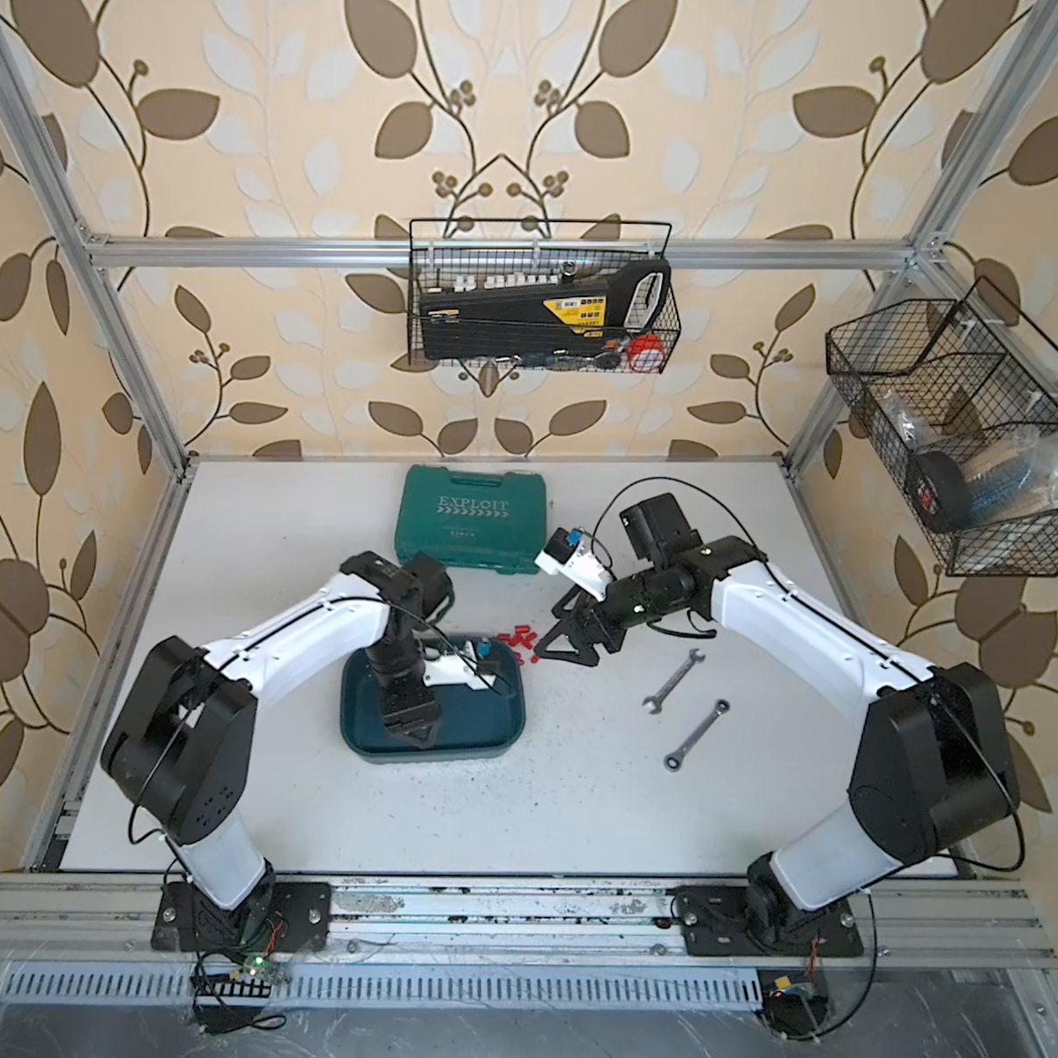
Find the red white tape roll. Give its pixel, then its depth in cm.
(646, 351), 87.5 cm
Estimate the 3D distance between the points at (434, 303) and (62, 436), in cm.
56.0
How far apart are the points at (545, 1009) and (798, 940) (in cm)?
27.9
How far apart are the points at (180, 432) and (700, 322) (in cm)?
94.1
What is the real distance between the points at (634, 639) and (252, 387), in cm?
77.5
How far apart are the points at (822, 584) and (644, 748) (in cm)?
43.9
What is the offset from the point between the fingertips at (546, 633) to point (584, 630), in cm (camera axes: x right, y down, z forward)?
3.0, -1.8, -8.9
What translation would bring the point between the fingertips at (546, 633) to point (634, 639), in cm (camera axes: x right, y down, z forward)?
9.2, -0.5, -7.3
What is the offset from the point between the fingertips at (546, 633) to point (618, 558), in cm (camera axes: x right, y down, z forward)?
7.1, -10.0, -8.2
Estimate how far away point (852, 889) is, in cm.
58.3
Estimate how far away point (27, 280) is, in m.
0.852
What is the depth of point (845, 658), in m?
0.500
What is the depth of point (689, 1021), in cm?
69.7
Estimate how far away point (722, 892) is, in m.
0.766
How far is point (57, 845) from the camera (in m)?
0.826
